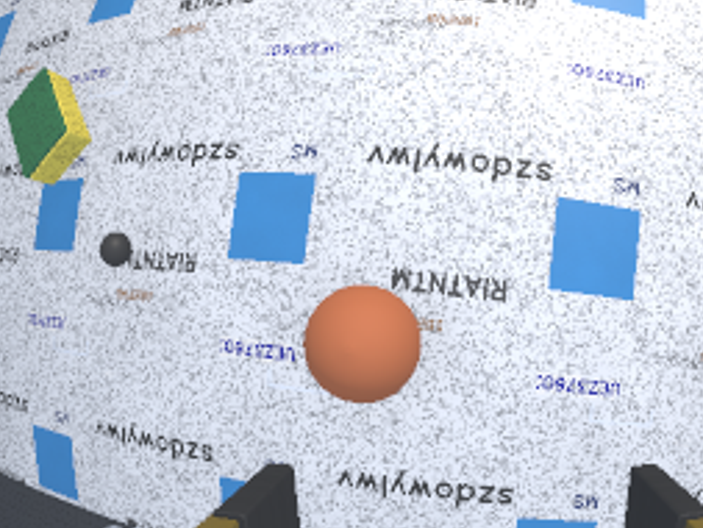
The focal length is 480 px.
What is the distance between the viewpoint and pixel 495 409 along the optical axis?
27.8cm

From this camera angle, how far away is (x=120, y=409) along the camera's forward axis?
1.124ft

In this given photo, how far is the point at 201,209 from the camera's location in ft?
1.102

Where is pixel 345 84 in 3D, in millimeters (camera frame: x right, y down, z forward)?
(-9, -124, 319)

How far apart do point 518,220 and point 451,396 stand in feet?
0.388

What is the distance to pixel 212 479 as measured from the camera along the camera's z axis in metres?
0.320

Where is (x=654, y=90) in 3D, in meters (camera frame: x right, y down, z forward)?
(0.198, -0.131, 0.271)

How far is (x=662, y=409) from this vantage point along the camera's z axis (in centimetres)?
25.2

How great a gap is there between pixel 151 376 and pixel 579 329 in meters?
0.305

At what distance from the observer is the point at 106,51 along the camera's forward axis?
14.87 inches

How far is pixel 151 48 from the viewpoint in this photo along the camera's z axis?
0.364m

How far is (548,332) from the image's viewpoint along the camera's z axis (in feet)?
0.902

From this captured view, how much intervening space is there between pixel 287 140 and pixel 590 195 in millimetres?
204
